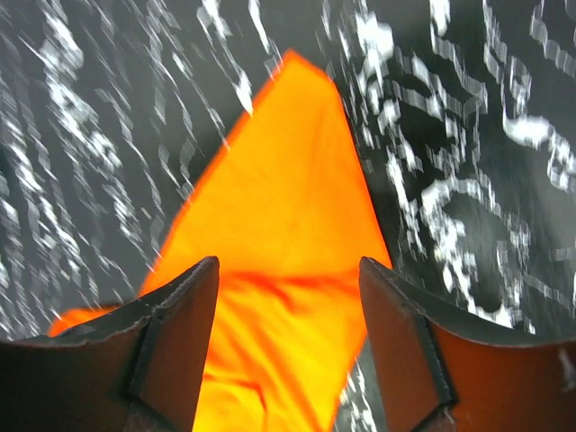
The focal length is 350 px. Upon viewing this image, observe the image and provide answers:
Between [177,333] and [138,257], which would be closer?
[177,333]

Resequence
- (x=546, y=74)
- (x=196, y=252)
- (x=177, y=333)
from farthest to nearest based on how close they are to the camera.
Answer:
1. (x=196, y=252)
2. (x=546, y=74)
3. (x=177, y=333)

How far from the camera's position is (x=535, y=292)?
265mm

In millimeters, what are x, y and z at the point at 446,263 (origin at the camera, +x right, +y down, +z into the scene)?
(126, 35, 285)

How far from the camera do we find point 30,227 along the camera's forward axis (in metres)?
0.450

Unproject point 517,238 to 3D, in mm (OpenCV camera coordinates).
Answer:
(172, 14, 266)

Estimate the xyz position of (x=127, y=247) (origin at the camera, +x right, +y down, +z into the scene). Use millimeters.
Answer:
(-186, 32, 397)

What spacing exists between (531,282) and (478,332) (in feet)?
0.796

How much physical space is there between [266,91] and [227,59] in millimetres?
53

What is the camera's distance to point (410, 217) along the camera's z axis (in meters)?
0.291

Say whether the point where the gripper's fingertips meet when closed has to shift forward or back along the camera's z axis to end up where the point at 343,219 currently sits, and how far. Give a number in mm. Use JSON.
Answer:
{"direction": "forward", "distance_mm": 158}

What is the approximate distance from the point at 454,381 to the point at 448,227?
238 millimetres

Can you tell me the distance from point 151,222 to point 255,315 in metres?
0.157

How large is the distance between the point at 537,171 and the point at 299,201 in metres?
0.187

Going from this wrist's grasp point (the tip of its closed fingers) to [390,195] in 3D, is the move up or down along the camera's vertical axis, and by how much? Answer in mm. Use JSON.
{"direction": "up", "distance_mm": 40}

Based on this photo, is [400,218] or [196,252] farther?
[196,252]

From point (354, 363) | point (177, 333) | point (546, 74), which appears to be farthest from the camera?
point (354, 363)

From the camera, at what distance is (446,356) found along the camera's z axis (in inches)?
2.69

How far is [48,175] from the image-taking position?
0.430m

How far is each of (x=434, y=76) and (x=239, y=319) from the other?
267mm

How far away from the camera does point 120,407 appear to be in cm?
6.7

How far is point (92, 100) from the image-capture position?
39.6cm

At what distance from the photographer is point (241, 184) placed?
339 millimetres

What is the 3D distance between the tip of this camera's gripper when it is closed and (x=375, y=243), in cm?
16.6

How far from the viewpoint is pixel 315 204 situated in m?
0.315

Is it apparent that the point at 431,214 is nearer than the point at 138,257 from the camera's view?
Yes

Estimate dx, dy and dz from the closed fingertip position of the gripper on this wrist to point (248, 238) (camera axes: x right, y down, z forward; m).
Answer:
(-0.040, -0.001, 0.192)
